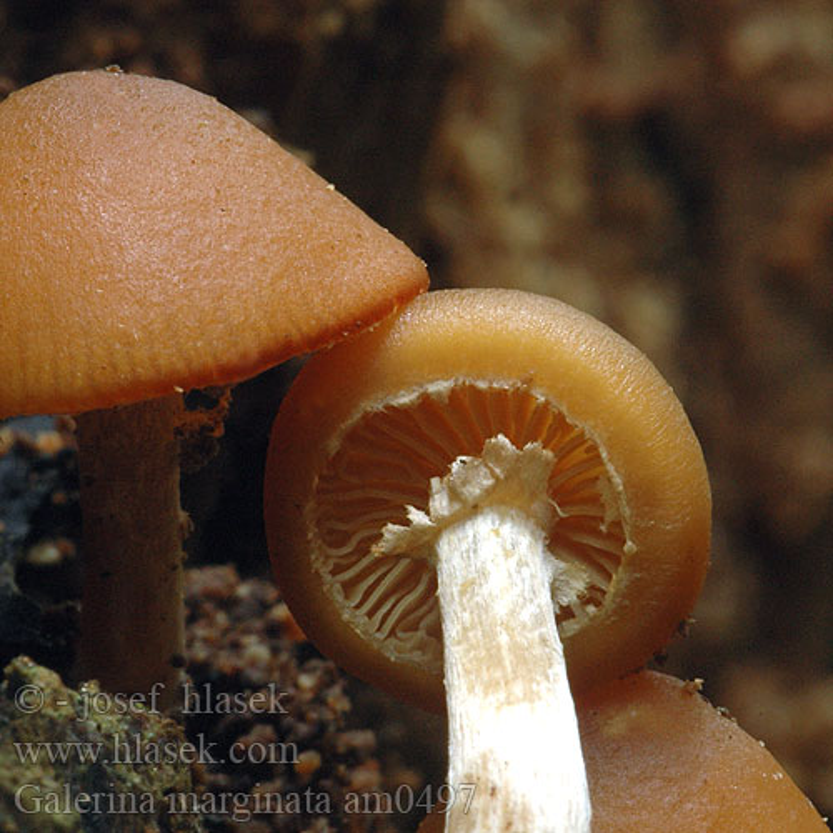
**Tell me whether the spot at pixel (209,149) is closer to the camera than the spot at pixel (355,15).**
yes

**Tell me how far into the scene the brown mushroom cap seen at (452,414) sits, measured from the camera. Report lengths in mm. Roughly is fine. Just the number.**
65

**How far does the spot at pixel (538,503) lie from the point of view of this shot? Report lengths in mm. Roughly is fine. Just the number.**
65

